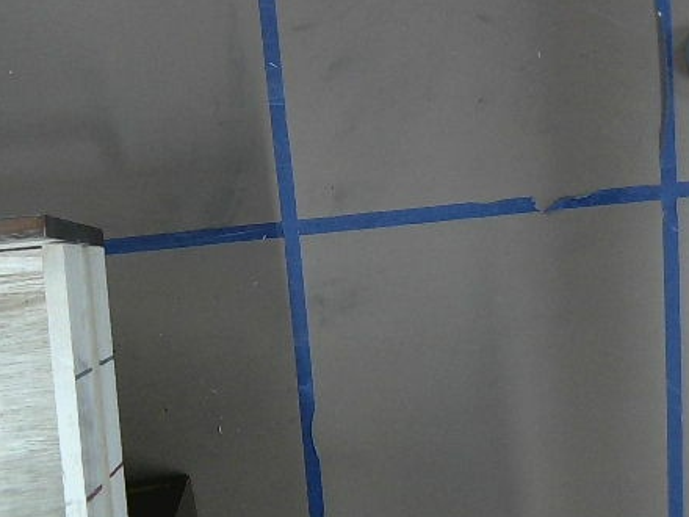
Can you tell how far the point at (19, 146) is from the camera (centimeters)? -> Approx. 44.1 centimeters.
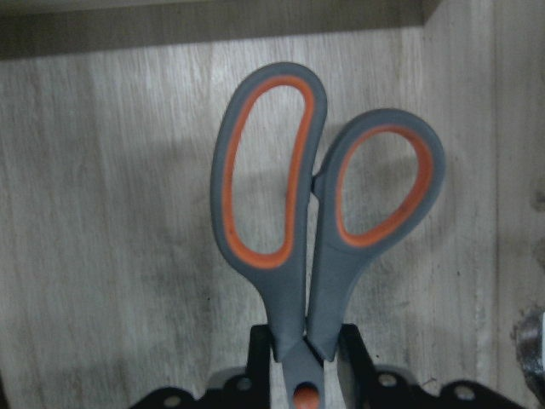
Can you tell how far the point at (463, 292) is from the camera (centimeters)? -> Approx. 18.2 centimeters.
